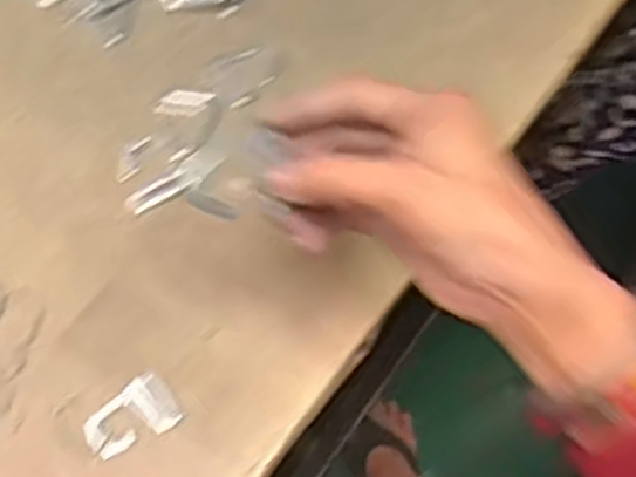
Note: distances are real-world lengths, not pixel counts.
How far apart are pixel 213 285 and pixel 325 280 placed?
0.189 feet

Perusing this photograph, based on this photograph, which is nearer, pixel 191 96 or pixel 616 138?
pixel 191 96

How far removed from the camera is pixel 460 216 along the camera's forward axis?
351 millimetres

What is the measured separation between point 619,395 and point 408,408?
954mm

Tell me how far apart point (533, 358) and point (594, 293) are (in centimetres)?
3.6

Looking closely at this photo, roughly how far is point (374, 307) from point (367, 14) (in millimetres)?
201

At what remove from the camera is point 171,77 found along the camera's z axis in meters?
0.54

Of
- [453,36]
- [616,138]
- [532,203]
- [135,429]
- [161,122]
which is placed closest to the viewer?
[532,203]

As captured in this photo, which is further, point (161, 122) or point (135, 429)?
point (161, 122)

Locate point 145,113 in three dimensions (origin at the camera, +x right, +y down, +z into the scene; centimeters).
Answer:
(-9.8, -7.1, 52.5)

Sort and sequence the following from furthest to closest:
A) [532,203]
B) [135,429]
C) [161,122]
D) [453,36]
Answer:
[453,36], [161,122], [135,429], [532,203]

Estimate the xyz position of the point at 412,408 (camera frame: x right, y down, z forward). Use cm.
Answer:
(12.8, 23.2, 128.2)

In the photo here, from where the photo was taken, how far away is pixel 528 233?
356mm

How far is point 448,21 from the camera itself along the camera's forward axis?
59.6 centimetres

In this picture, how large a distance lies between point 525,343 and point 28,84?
1.052 feet

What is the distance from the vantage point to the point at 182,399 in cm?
45.1

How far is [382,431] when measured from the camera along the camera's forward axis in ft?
4.21

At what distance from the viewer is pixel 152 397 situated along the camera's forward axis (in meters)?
0.45

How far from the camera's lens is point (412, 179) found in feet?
1.15

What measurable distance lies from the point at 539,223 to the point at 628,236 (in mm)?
1072

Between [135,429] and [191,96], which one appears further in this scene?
[191,96]

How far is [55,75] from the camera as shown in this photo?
20.99 inches

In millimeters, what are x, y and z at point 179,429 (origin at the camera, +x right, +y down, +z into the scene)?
(-67, 92, 443)
